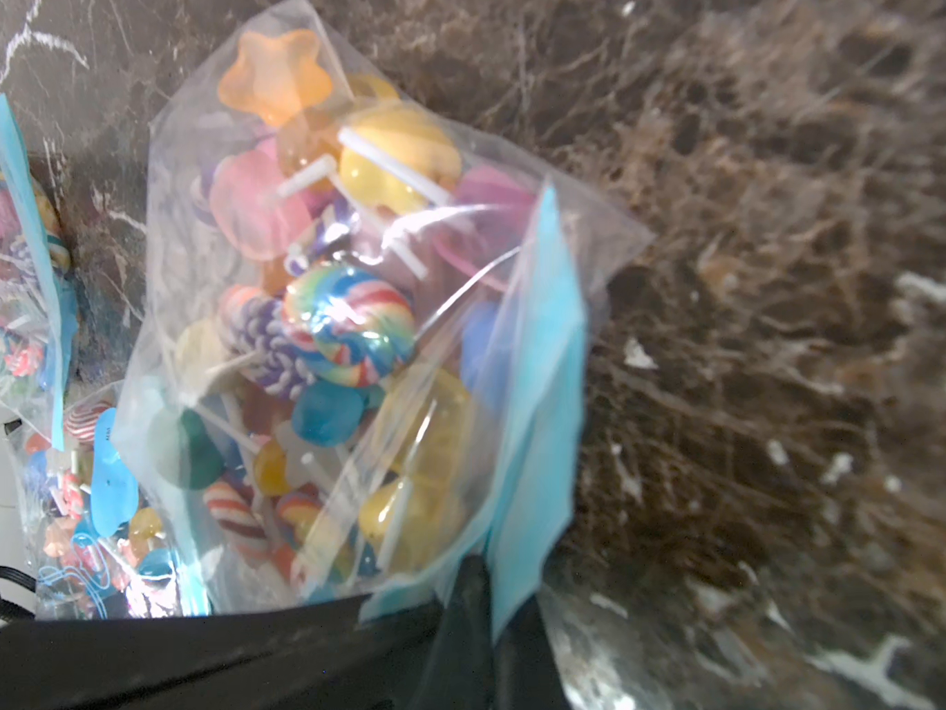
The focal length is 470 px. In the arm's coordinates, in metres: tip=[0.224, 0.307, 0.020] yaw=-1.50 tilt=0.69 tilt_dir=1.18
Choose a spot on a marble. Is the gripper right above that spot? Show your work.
Marble: pixel (850, 88)
Where the gripper would land: (521, 549)
Gap right in the image ≈ 0.049 m
Gap up in the image ≈ 0.083 m
Image right, in the arm's axes = (cos(yaw), sin(yaw)) = (cos(-1.50), sin(-1.50)) = (0.071, -0.997)
Image up, in the arm's axes = (-sin(yaw), cos(yaw)) = (0.997, 0.071)
Move = gap right * image right + gap up * image up = 0.049 * (0.071, -0.997) + 0.083 * (0.997, 0.071) = (0.086, -0.043) m
Target = tip + move = (0.224, 0.307) + (0.086, -0.043) = (0.310, 0.264) m
Length of the move = sqrt(0.086^2 + (-0.043)^2) = 0.096 m
Lined up (within 0.02 m)? 0.096 >= 0.02, so no
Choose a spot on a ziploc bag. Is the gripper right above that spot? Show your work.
Ziploc bag: pixel (7, 258)
Where the gripper would land: (521, 549)
Gap right in the image ≈ -0.310 m
Gap up in the image ≈ 0.047 m
Image right, in the arm's axes = (cos(yaw), sin(yaw)) = (cos(-1.50), sin(-1.50)) = (0.071, -0.997)
Image up, in the arm's axes = (-sin(yaw), cos(yaw)) = (0.997, 0.071)
Move = gap right * image right + gap up * image up = -0.310 * (0.071, -0.997) + 0.047 * (0.997, 0.071) = (0.025, 0.312) m
Target = tip + move = (0.224, 0.307) + (0.025, 0.312) = (0.249, 0.619) m
Length of the move = sqrt(0.025^2 + 0.312^2) = 0.313 m
Lined up (within 0.02 m)? 0.313 >= 0.02, so no
